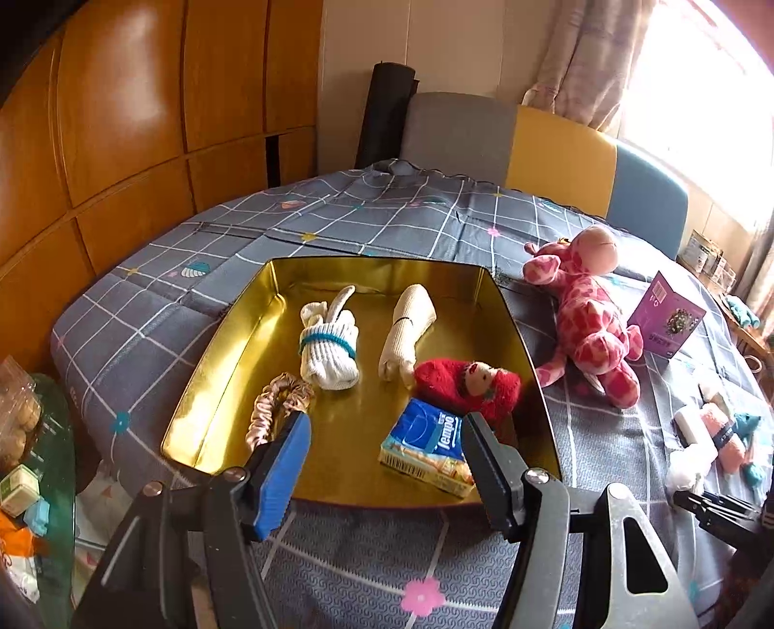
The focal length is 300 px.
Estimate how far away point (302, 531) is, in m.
0.171
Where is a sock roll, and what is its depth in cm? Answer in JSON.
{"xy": [329, 349], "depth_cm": 24.8}
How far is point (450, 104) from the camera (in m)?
0.777
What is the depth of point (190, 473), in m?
0.191
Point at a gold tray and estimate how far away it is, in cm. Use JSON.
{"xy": [232, 339], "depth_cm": 27.3}
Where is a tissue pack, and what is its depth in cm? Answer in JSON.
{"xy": [426, 448], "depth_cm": 19.9}
